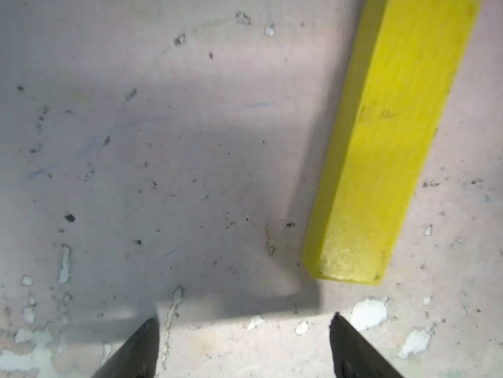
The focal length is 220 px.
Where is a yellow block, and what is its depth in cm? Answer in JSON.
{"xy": [415, 26], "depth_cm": 6.3}
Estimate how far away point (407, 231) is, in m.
0.094
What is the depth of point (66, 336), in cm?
9.3
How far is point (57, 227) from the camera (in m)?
0.082
